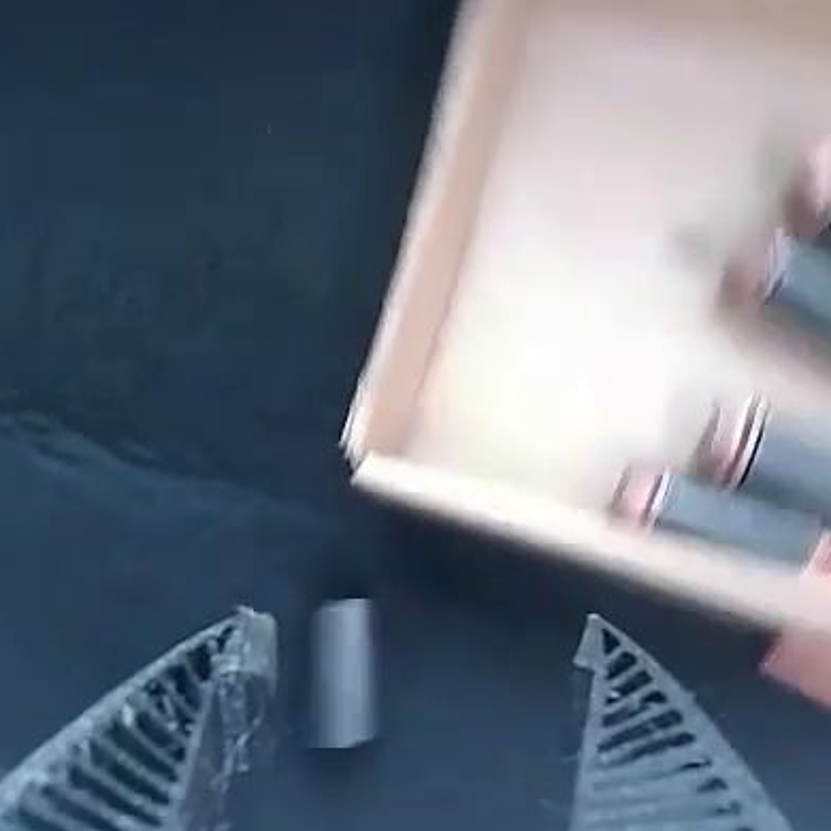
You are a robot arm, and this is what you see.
the sleeve longest visible dimension: 4 centimetres.
the cardboard box camera distance: 24 centimetres.
